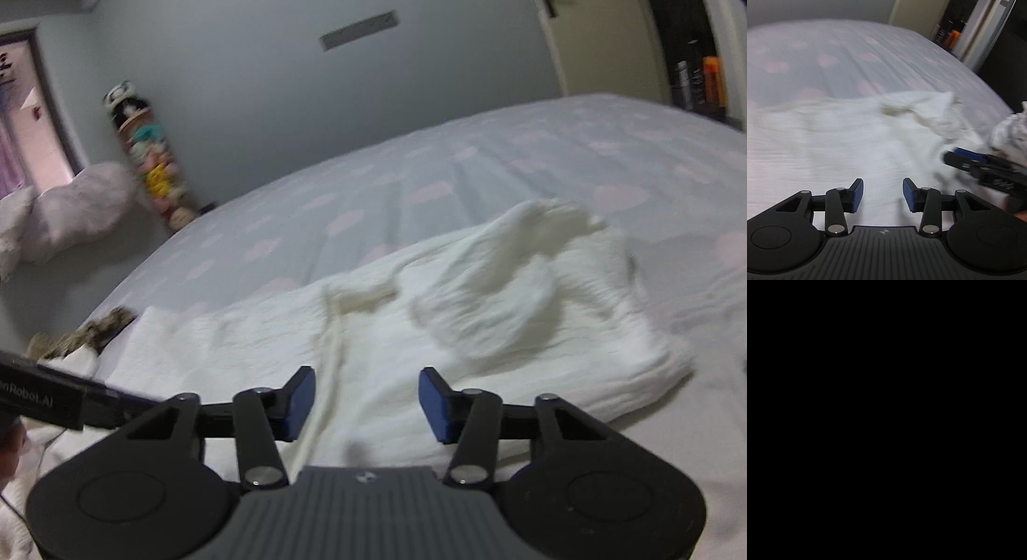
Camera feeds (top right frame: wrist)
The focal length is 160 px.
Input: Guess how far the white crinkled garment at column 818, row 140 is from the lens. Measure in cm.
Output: About 21.5 centimeters
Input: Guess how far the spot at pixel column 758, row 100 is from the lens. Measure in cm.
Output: About 22.5 centimeters
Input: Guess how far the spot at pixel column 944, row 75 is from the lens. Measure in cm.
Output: About 50.8 centimeters
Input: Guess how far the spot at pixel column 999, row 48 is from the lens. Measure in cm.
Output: About 114.5 centimeters
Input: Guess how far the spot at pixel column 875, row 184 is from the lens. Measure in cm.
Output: About 19.7 centimeters
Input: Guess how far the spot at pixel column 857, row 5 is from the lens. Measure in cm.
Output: About 114.0 centimeters
